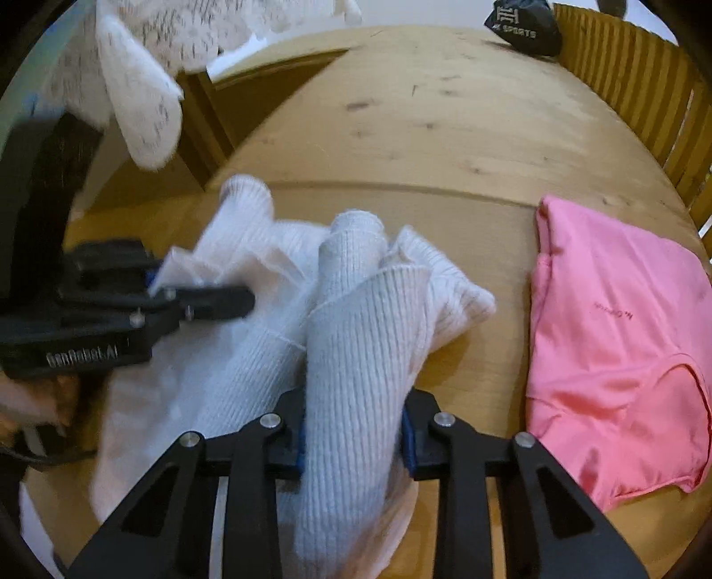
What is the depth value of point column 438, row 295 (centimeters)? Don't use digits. thirteen centimetres
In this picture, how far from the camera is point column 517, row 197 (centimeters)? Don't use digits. twenty-two centimetres
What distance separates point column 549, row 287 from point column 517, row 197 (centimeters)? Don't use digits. eleven centimetres
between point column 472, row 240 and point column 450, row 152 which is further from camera point column 450, row 152
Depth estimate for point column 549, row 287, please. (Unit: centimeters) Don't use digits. sixteen centimetres
